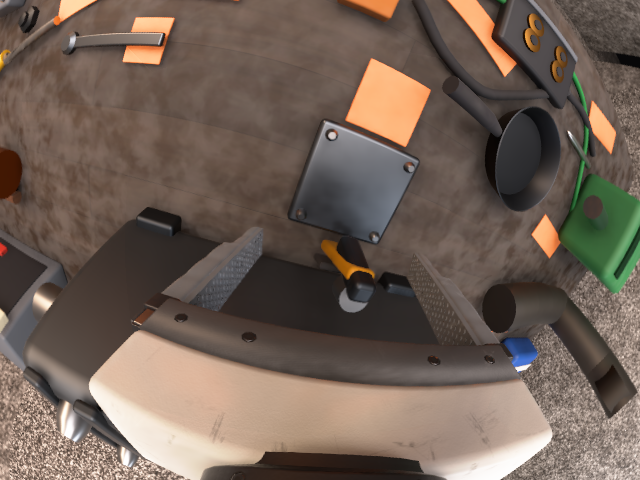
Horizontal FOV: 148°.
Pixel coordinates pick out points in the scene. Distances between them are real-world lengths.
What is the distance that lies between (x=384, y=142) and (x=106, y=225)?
42.1cm

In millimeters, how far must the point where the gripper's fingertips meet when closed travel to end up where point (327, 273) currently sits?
135

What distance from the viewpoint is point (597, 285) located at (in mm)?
629

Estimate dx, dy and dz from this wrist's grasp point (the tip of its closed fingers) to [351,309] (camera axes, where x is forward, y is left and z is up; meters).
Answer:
(0.006, -0.013, -0.050)

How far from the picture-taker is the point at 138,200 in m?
0.279

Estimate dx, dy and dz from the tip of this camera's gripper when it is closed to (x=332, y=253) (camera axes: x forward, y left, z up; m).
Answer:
(0.055, 0.001, -0.003)

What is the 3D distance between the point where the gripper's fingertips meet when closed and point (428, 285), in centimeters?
8.0

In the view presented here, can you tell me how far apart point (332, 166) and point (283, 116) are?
79 mm

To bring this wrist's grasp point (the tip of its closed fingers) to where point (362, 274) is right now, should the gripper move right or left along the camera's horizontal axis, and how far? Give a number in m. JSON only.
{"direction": "right", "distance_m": 0.021}

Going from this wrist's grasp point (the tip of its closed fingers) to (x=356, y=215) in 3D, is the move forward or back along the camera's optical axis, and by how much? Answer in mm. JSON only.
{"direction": "forward", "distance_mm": 97}

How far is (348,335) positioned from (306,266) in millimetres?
119

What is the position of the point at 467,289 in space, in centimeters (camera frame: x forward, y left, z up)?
(42.0, -28.8, -9.7)

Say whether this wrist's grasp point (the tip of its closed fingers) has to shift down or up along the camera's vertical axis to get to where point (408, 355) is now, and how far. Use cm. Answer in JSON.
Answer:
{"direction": "down", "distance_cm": 2.5}

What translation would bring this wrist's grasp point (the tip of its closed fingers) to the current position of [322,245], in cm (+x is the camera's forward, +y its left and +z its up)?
(10.1, 1.2, 0.5)

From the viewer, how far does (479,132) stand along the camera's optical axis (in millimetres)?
267

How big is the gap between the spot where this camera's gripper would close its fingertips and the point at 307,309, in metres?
0.091

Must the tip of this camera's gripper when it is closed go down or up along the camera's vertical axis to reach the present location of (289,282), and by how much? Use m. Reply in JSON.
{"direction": "down", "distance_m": 0.039}

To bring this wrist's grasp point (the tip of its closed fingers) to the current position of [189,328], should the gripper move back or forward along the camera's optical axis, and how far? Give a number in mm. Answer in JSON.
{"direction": "back", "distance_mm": 142}

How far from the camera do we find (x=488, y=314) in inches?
16.48

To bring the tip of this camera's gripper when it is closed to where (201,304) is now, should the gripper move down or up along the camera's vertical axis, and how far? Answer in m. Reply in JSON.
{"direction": "down", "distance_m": 0.019}
